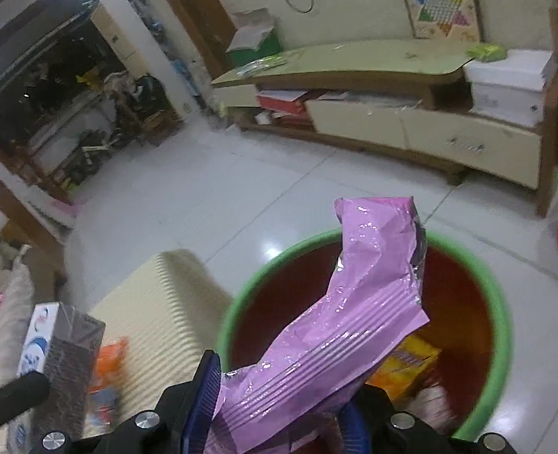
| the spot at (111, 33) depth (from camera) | 2.5 meters |
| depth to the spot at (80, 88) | 3.6 meters |
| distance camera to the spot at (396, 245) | 0.1 meters |
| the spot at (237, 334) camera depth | 0.3 meters |
